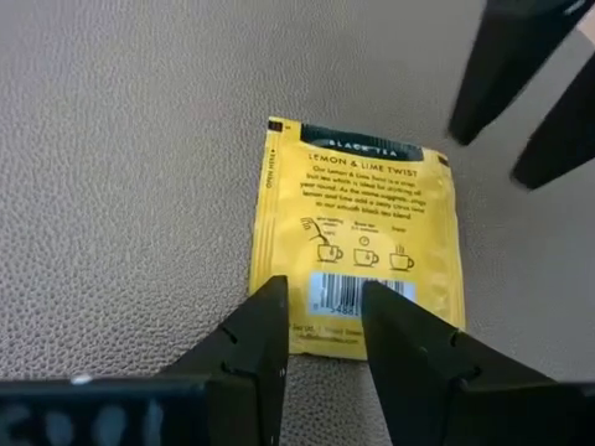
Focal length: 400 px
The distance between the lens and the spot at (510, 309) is 5 inches.
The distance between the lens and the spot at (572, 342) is 5 inches.
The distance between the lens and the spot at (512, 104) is 7 inches.
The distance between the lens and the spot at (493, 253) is 5 inches.
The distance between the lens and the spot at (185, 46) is 5 inches.
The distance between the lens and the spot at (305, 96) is 5 inches.
